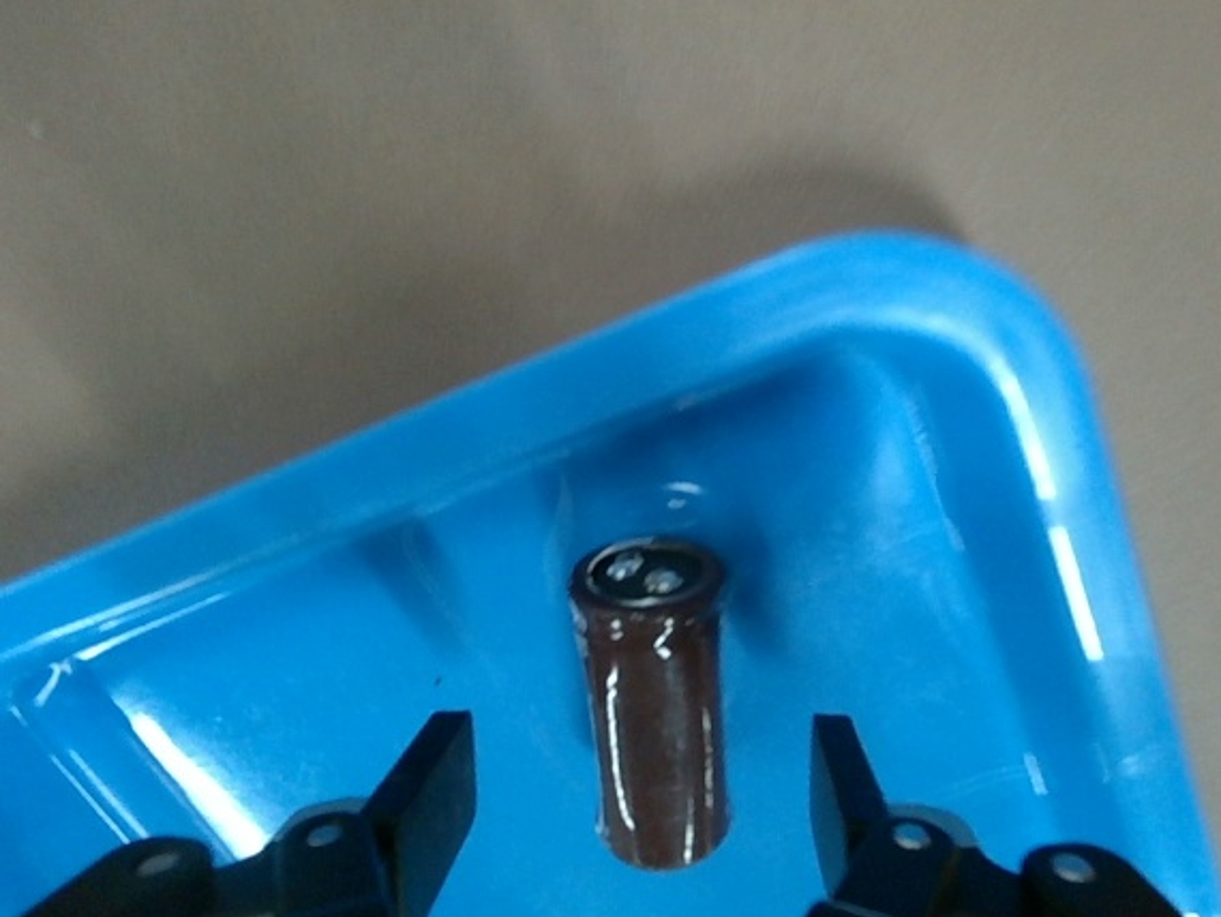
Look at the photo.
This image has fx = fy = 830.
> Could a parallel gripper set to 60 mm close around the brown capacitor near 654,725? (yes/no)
Yes.
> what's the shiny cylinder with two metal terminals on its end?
It's an electrolytic capacitor.
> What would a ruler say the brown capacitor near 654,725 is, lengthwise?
68 mm.
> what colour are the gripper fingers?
The gripper fingers are black.
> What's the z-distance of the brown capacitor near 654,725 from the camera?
154 mm.
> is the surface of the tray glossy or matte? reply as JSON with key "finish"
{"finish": "glossy"}
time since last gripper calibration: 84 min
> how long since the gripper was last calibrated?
It was last calibrated 84 minutes ago.
